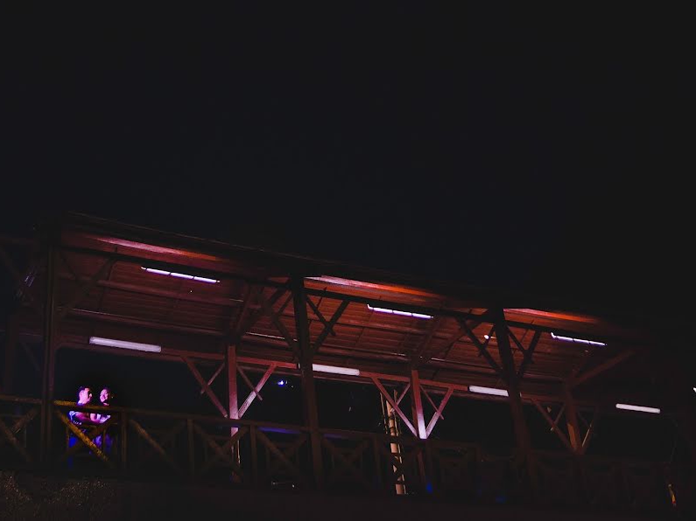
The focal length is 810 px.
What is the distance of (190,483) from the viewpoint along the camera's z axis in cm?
1023

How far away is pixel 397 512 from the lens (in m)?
11.3

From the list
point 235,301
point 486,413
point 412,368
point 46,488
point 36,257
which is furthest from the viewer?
point 486,413

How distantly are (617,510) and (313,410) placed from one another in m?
5.35

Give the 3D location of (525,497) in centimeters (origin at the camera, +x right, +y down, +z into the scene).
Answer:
(279, 373, 1272)

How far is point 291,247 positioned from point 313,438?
189 inches

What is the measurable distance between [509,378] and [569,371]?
5128mm

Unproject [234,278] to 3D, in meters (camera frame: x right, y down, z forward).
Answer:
(-1.73, 0.27, 12.38)

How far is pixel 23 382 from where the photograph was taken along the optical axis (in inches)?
612

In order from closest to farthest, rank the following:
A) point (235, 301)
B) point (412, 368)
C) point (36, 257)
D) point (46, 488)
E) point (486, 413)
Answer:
point (46, 488) < point (36, 257) < point (235, 301) < point (412, 368) < point (486, 413)

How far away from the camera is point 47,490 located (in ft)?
30.9

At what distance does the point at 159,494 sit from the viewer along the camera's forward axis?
32.8 ft

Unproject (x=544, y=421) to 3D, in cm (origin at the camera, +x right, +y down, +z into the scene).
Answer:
(510, 420, 2104)

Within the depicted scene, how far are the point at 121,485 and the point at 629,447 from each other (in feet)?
51.2

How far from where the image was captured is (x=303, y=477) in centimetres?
1112

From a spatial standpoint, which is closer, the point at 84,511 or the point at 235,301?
the point at 84,511

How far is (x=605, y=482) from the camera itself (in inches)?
541

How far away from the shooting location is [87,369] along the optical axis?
16.4 metres

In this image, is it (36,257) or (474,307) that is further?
(474,307)

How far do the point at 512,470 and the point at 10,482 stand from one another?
7.42 metres

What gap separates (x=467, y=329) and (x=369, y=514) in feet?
13.1

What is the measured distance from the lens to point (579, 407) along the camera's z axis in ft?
61.9

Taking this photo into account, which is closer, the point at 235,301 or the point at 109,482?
the point at 109,482
